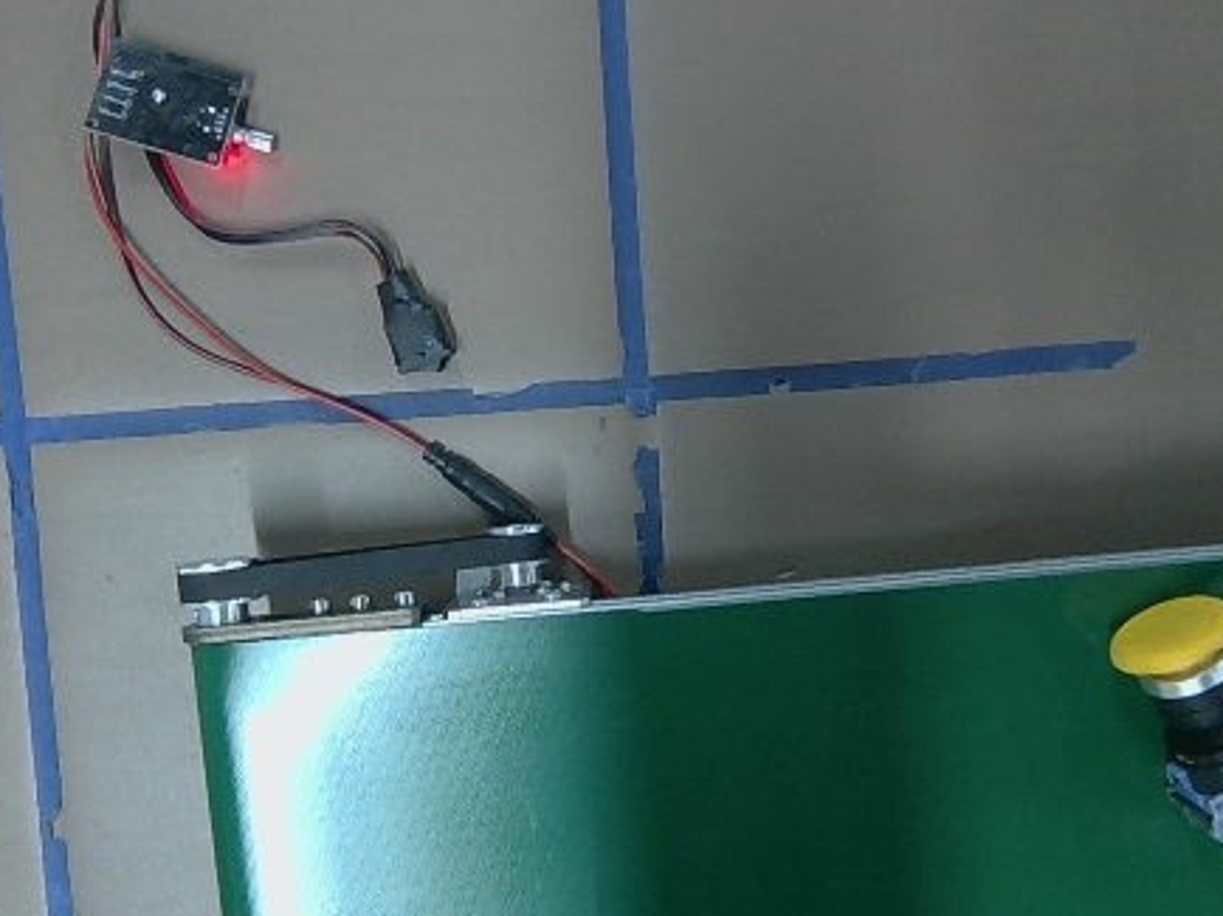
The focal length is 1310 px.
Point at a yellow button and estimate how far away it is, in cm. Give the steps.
Position in the image: (1173, 641)
Opposite edges: (1175, 598), (1175, 677)
Size in the image = 677 - 598 = 79 px
Actual size: about 2.6 cm
Depth = focal length * actual size / size in the image = 1310 * 2.6 / 79 = 43.1 cm
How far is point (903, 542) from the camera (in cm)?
49.5
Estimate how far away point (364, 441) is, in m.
0.497
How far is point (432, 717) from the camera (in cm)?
43.2
